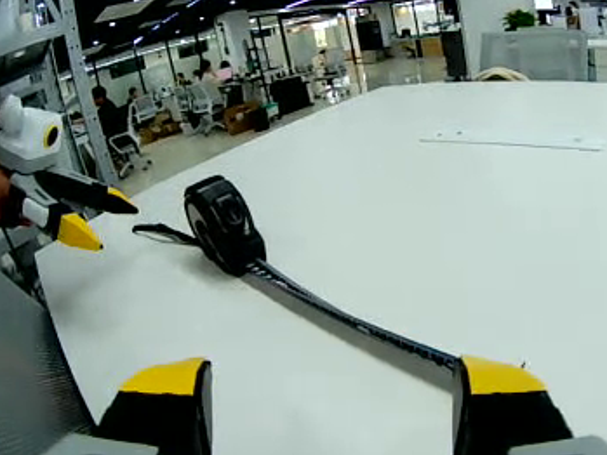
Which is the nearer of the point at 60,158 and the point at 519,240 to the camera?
the point at 519,240

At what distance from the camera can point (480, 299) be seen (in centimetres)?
23.3

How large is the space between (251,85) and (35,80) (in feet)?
12.281

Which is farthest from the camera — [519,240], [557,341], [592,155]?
[592,155]

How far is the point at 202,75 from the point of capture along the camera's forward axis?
5.252 m

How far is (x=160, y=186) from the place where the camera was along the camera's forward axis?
2.324ft

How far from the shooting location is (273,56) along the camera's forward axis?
528.7 centimetres

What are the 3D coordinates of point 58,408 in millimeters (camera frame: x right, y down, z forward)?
(-203, 154, 226)

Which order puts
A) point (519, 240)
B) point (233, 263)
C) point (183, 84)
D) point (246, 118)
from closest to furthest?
point (519, 240) → point (233, 263) → point (246, 118) → point (183, 84)

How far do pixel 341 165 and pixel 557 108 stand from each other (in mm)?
460

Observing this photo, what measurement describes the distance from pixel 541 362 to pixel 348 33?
18.457 ft

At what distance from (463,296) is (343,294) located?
0.300 feet

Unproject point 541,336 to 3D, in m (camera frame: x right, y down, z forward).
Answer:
(0.144, 0.071, 0.186)

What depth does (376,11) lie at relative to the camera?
4.964m

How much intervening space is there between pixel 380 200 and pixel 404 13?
5.729 metres

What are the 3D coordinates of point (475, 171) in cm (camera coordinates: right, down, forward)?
(21.4, -6.8, 41.9)

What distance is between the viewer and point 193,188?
34.0cm

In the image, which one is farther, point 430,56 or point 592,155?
point 430,56

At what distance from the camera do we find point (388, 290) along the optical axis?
272mm

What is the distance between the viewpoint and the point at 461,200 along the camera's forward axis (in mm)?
364

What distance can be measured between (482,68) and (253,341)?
1.320 meters

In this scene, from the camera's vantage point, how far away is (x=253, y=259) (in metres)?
0.339
